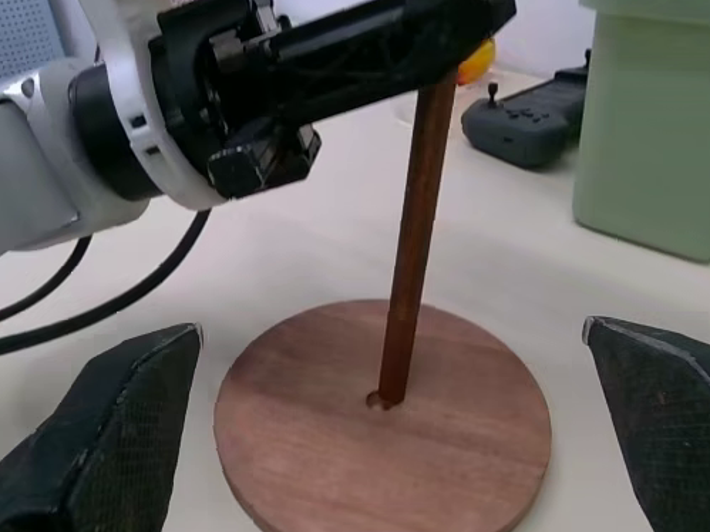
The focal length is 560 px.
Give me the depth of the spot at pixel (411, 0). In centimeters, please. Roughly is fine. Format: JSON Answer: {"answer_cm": 16}
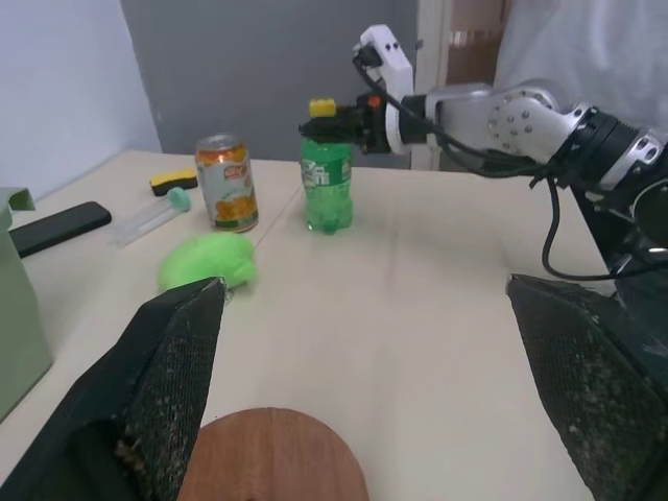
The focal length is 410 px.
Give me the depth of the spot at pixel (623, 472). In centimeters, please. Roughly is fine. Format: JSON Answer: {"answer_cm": 6}
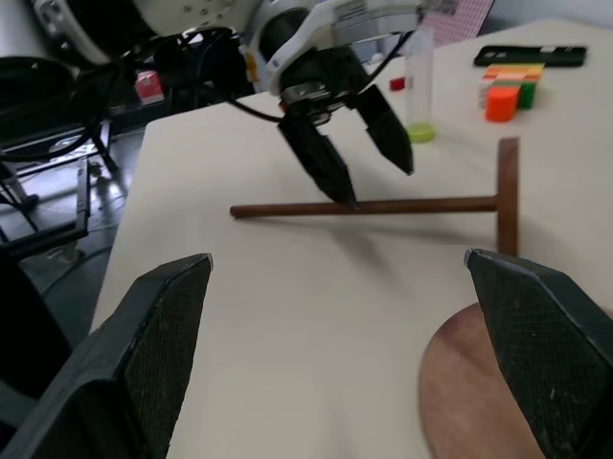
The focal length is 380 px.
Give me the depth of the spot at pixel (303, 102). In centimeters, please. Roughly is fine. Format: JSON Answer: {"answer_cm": 25}
